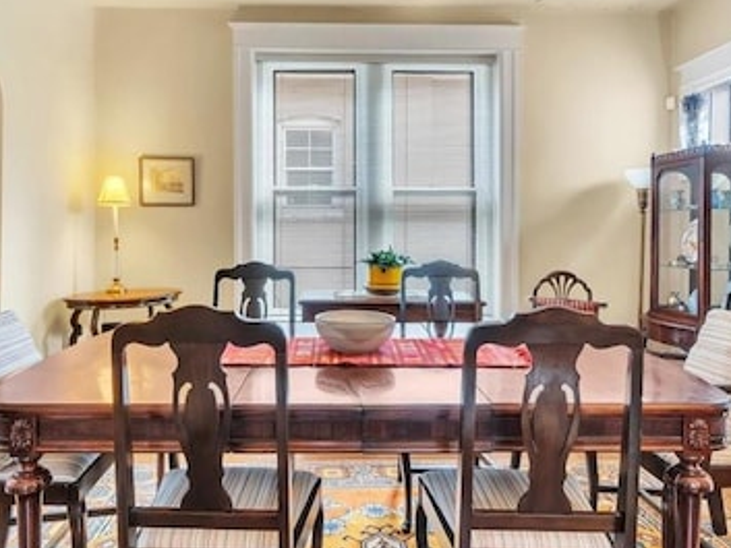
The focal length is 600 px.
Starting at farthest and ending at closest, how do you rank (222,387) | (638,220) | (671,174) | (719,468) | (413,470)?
1. (638,220)
2. (671,174)
3. (413,470)
4. (719,468)
5. (222,387)

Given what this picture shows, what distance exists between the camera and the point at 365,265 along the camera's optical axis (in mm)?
4355

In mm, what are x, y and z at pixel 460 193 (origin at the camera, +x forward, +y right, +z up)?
(4395, 693, 604)

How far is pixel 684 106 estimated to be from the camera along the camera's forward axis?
414 cm

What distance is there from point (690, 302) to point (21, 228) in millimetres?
3808

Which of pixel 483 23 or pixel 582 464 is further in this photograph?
pixel 483 23

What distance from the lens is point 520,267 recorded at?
434 cm

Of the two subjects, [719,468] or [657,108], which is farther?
[657,108]

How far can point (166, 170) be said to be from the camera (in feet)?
13.7

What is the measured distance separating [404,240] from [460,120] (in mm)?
977

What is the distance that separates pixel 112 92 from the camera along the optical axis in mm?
4099

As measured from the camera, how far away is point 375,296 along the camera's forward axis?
374 centimetres

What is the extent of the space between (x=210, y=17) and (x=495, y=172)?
7.64 feet

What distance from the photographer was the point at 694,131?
408 cm

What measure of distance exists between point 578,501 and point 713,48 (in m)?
3.34

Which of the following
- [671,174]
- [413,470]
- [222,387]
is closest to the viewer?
[222,387]

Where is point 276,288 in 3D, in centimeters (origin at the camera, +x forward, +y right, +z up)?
(439, -66, -10)

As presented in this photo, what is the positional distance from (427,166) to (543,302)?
1.40 meters

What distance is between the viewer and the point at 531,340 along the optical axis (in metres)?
1.33

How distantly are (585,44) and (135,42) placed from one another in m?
3.20

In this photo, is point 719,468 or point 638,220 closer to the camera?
point 719,468

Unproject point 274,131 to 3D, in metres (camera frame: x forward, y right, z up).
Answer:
(4.30, -0.67, 1.06)

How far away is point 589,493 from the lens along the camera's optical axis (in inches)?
88.2
